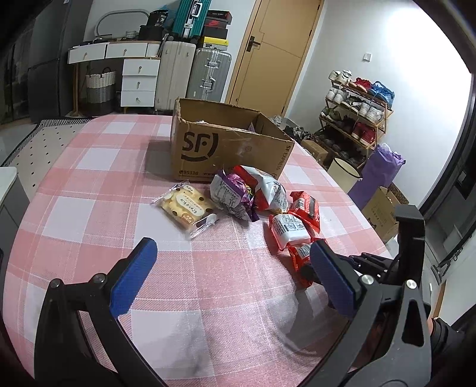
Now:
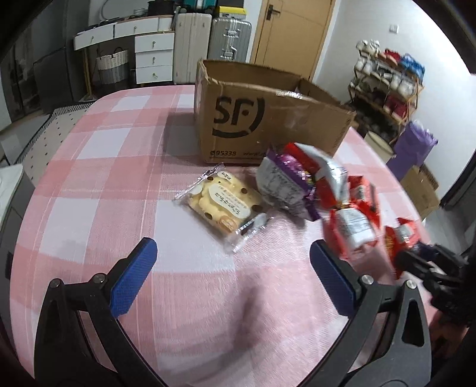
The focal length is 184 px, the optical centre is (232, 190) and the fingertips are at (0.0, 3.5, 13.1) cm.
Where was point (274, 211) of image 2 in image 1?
[223, 215]
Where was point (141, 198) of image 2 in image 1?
[127, 201]
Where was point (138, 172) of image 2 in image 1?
[125, 183]
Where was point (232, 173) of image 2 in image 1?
[195, 187]
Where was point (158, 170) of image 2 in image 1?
[140, 183]
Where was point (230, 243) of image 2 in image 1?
[189, 233]
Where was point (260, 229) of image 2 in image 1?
[211, 225]
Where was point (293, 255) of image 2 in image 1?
[237, 246]
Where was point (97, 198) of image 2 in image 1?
[93, 199]
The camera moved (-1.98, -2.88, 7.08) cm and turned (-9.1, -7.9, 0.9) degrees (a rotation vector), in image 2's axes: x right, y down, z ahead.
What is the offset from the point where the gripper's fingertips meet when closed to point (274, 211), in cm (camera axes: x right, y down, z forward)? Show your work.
Match in image 1: (223, 215)
Lens distortion: small
Corrected for the turn = (223, 215) rotated by (9.1, 7.9, -0.9) degrees = (249, 186)
Parallax in x = 249 - 274 = -25 px
Pixels from centre = 249 - 232 = 17 px
Depth = (focal length · move right - pixels from centre · move ahead) / parallax = (184 · (-1.98) - 17 · 7.08) / (-25) = (-364.32 - 120.36) / (-25) = -484.68 / (-25) = 19.4 cm
Right of the camera = (x - centre x) · depth / focal length = (274 - 232) · 19.4 / 184 = 4.4 cm
Down from the camera = (y - centre y) · depth / focal length = (211 - 190) · 19.4 / 184 = 2.2 cm
Offset = (right, down, depth) - fingertips = (4.4, 2.2, 19.4) - (0.0, 3.5, 13.1) = (4.4, -1.3, 6.3) cm
Between the fingers? no
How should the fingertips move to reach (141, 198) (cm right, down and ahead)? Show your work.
Match in image 1: (127, 201)
Lens distortion: too large to triangulate
Estimated depth ≈ 18.0 cm
Right of the camera ≈ -9.8 cm
Down from the camera ≈ 0.9 cm
Offset = (right, down, depth) - fingertips = (-9.8, 0.9, 18.0) - (0.0, 3.5, 13.1) = (-9.8, -2.6, 4.9) cm
Between the fingers? no
